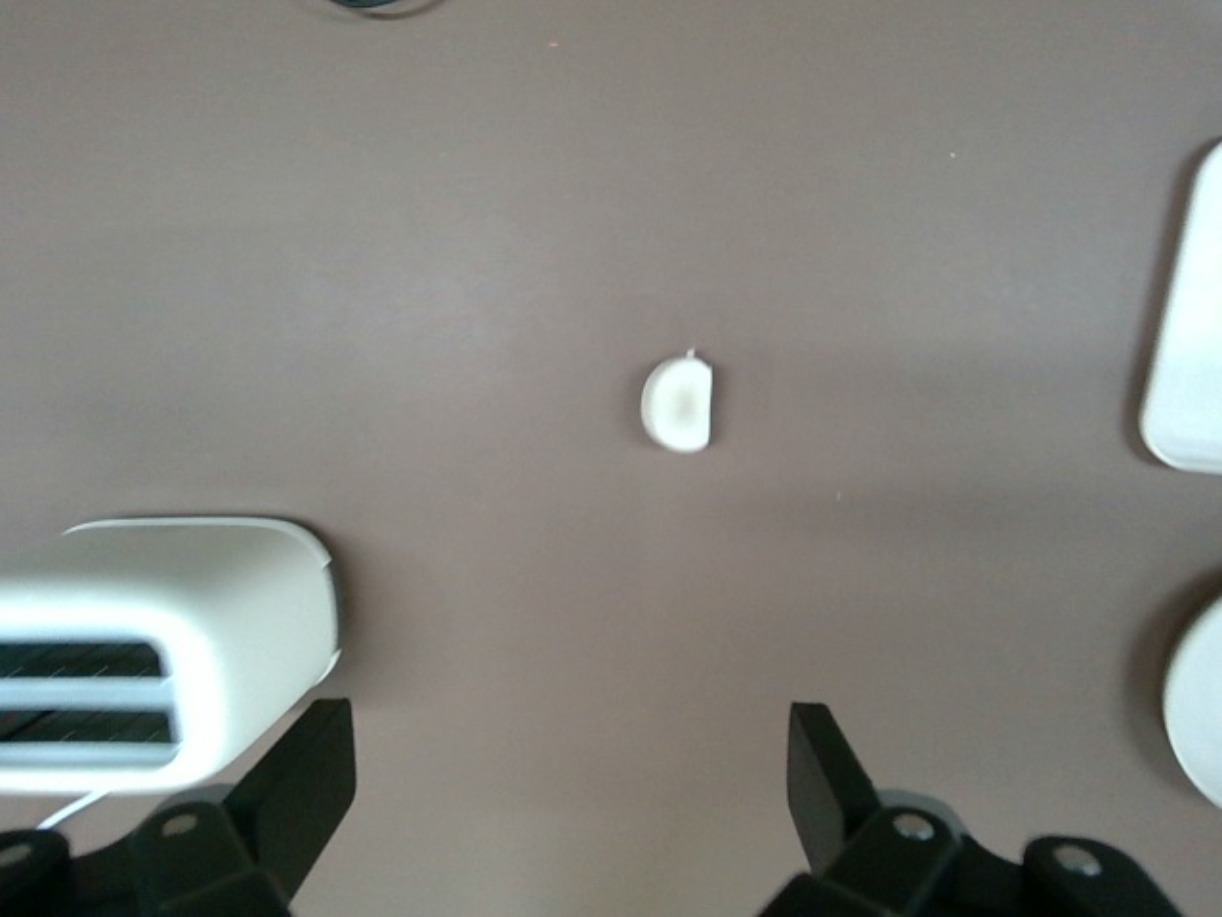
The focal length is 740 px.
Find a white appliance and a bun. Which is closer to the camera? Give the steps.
White appliance: at (163, 640), depth ≈ 41.7 cm
Bun: at (678, 402), depth ≈ 51.9 cm
Depths: 41.7 < 51.9
Closer to the camera: white appliance
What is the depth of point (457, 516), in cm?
55.6
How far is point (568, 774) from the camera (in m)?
0.583
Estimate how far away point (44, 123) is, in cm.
53.0
